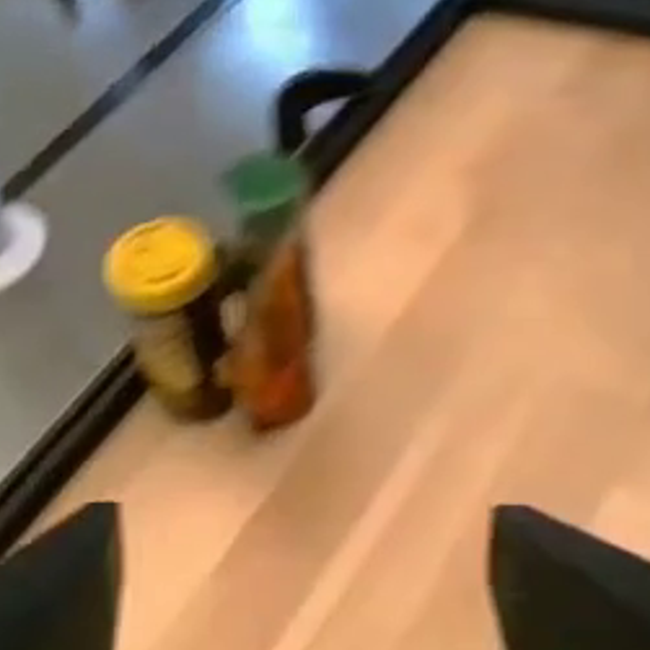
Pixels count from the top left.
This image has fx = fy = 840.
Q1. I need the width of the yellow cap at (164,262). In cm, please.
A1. 5.5 cm

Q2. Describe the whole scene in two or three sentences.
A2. Two containers stand close together near the edge of a light wood-coloured surface with a black border. One is a dark jar with a yellow lid, and the other is an orange-red bottle with a green top. The image is blurry, with a grey floor beyond the edge and two dark gripper fingers at the bottom.

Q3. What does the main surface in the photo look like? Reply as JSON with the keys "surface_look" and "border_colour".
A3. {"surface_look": "light wood", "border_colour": "black"}

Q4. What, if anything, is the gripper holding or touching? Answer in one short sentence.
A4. The gripper is not holding anything.

